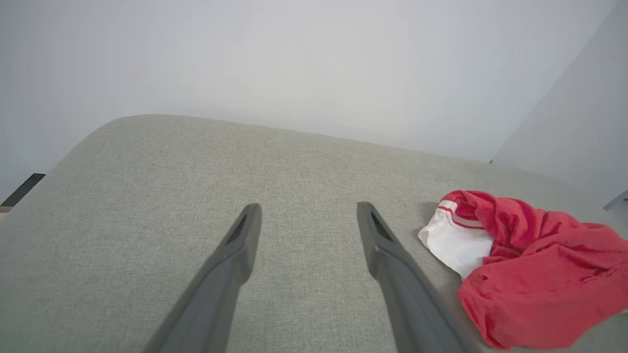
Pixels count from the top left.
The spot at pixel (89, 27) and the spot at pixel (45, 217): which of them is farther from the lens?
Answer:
the spot at pixel (89, 27)
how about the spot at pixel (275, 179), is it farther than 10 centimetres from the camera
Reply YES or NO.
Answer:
YES
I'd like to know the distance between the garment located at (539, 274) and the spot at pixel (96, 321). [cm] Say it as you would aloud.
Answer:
thirty-nine centimetres
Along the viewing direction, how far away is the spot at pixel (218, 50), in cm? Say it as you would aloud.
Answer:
forty-nine centimetres
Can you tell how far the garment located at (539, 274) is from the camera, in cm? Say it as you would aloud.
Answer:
twenty-two centimetres
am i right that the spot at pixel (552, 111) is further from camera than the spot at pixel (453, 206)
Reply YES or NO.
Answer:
YES
